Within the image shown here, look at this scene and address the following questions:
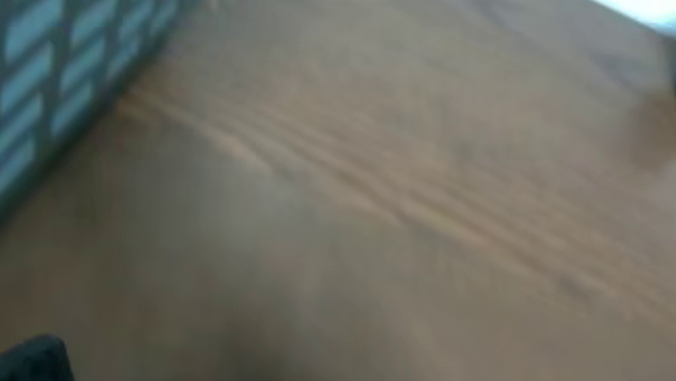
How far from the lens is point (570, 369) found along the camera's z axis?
12.78 inches

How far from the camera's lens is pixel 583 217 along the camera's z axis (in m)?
0.395

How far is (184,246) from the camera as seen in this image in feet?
0.992

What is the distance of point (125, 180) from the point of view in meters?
0.314

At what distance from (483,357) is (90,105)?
204mm

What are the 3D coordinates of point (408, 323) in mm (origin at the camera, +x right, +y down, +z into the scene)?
(33, 60, 313)

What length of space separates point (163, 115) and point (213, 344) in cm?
12.4

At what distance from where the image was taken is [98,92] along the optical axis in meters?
0.280

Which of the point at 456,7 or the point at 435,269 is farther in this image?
the point at 456,7

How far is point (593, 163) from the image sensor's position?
429mm

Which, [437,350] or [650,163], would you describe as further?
[650,163]

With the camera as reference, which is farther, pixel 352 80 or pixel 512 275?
pixel 352 80

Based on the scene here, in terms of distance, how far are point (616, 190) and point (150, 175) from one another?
0.283 m

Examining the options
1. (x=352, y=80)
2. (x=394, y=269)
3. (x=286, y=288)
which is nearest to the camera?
(x=286, y=288)

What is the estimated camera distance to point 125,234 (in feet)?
0.976

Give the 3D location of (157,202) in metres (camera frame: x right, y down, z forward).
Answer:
(-0.080, 0.005, 0.312)

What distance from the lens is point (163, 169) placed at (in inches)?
12.75

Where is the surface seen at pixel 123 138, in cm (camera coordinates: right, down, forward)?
(-10.1, -2.5, 32.8)

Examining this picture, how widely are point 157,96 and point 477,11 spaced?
0.861 ft

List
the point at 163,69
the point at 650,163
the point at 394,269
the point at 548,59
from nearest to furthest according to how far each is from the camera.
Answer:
the point at 394,269 < the point at 163,69 < the point at 650,163 < the point at 548,59

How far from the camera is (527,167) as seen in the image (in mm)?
407

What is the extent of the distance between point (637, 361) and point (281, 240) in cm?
19.1

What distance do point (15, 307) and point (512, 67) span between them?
343mm
